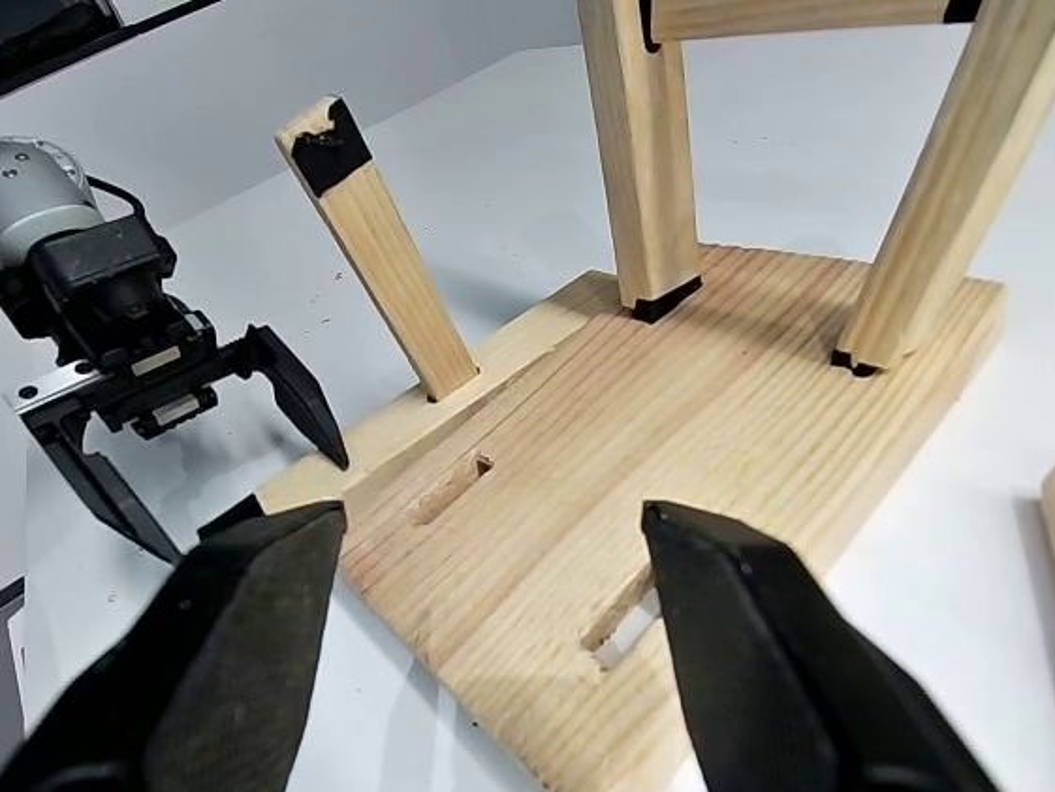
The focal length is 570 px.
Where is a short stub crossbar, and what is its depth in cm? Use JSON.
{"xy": [378, 243], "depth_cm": 21.8}
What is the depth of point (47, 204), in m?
0.239
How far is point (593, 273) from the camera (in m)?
0.303
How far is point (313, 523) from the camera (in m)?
0.090
